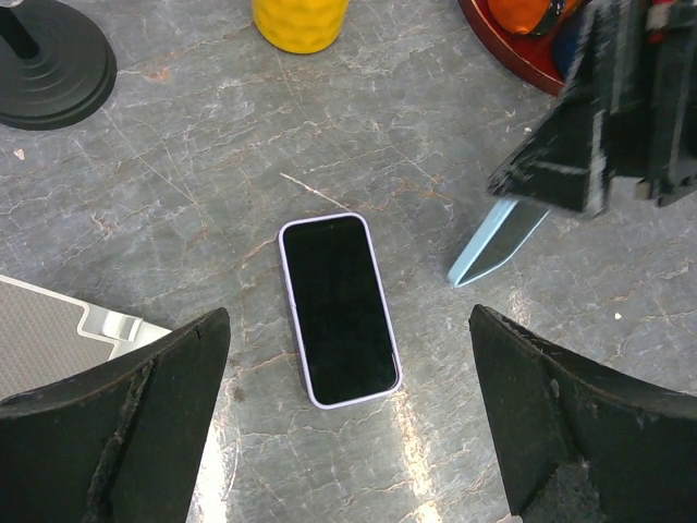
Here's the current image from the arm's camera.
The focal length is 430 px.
From the wrist camera's view, if the gripper slides left, is it moving away from or toward the yellow cup? Answer: toward
A scanner reads this picture one horizontal line at a time, beginning with the bottom line. Which of the phone or the yellow cup does it reach first? Answer: the phone
Which side of the yellow cup do I put my fingers on to slide it closer to the gripper, right or left, in the camera view? Answer: left
Reading the picture downward from its upper edge, which comes last, the phone or the yellow cup? Answer: the phone
